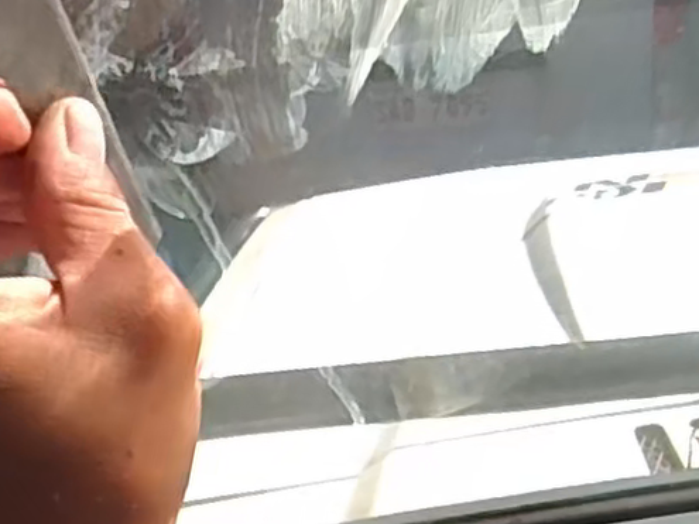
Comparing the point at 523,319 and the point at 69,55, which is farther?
the point at 523,319

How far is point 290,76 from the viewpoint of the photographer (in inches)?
8.47

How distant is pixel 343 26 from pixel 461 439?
548 mm

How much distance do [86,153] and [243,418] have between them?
41.0 centimetres

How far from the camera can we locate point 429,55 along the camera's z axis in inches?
8.37

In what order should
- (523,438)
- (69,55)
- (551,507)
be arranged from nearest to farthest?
(69,55) → (551,507) → (523,438)

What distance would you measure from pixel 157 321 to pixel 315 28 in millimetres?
69

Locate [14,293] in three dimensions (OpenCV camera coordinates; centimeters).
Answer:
(-6.0, 0.6, 18.0)

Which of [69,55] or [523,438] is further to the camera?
[523,438]

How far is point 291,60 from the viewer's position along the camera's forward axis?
0.211m

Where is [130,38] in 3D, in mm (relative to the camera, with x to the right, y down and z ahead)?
(-44, -45, 202)

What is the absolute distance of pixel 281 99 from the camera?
0.221m

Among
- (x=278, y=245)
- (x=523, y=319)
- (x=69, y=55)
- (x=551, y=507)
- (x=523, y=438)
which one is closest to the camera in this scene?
(x=69, y=55)

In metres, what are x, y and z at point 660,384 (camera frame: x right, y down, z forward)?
(0.196, 0.078, 0.569)

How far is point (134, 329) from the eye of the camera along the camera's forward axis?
18.7 centimetres

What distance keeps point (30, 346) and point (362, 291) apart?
1.056 meters

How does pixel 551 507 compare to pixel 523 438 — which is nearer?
pixel 551 507

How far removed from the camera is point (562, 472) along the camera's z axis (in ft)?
2.176

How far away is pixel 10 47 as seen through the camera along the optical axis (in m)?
0.188

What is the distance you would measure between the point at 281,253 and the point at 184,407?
3.898 ft

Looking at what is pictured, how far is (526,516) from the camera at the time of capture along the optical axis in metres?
0.502

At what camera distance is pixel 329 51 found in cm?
20.9

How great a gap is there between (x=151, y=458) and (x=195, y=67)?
0.273ft
